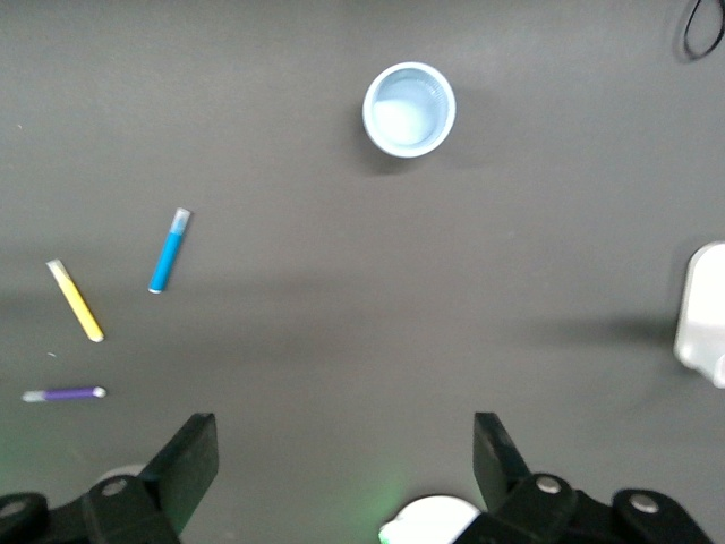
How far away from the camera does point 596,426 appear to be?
2.083ft

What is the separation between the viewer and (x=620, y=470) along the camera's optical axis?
653 mm

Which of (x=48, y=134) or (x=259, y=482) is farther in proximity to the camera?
(x=259, y=482)

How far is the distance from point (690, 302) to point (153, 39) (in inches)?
29.50

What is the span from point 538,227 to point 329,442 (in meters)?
0.442

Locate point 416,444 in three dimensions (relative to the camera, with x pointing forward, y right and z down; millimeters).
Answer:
(668, 78, 262)

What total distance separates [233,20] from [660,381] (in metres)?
0.731

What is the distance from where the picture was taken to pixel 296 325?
2.054 ft

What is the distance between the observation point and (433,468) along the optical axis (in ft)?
2.225

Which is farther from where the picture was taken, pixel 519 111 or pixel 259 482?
pixel 259 482

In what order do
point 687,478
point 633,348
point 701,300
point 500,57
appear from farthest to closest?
point 687,478
point 633,348
point 701,300
point 500,57

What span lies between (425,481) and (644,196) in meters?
0.512

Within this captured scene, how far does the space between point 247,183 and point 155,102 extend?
150 millimetres

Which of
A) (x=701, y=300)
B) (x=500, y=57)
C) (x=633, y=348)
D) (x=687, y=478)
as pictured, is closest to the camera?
(x=500, y=57)

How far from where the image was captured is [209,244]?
601mm

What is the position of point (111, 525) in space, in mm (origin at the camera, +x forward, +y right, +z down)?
(93, -54, 54)

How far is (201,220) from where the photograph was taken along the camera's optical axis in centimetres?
59.2

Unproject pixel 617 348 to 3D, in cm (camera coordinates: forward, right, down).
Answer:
(59.8, 34.7, 10.3)

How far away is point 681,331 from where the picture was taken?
1.885 ft

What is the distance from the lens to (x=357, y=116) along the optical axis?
537 millimetres

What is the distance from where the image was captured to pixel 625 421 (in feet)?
2.062

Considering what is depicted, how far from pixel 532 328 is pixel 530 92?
30.3cm

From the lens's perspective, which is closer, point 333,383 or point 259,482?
point 333,383
